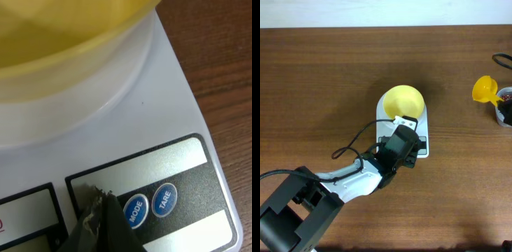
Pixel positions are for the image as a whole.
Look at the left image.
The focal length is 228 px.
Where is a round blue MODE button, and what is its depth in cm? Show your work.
Location: (135, 207)
Endpoints: (131, 197), (143, 222)
Size in pixels = √((143 − 131)² + (222 − 197)²) = 28 px
Actual size ≈ 1.2 cm
Depth = focal length × actual size ÷ size in pixels = 228 × 1.2 ÷ 28 = 9.8 cm
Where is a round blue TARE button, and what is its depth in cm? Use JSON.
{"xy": [164, 200], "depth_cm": 10.3}
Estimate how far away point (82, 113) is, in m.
0.094
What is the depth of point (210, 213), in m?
0.106
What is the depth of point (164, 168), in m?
0.105
